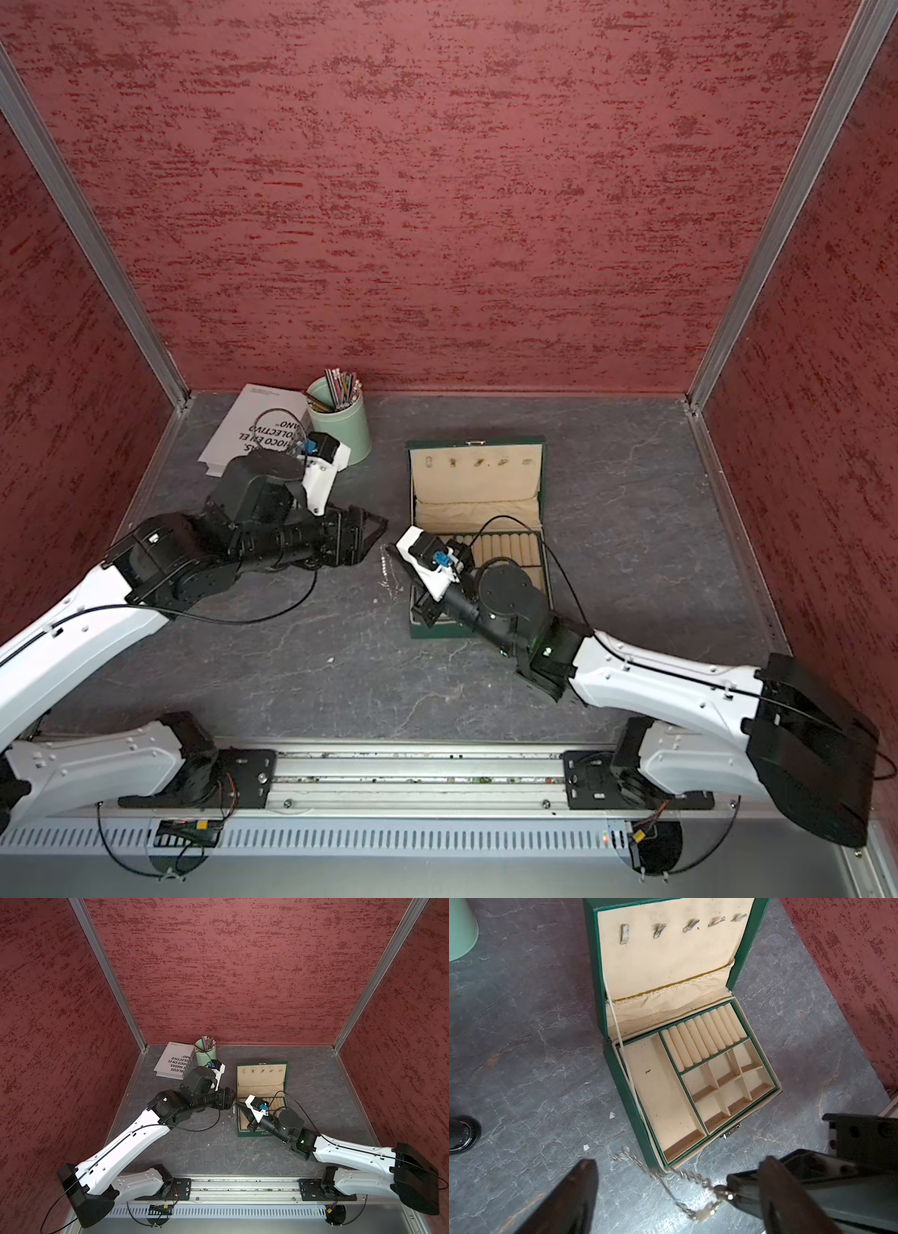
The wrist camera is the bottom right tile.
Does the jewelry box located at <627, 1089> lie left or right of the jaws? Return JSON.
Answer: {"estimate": "left"}
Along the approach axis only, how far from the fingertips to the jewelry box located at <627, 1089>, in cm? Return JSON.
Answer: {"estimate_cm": 18.4}
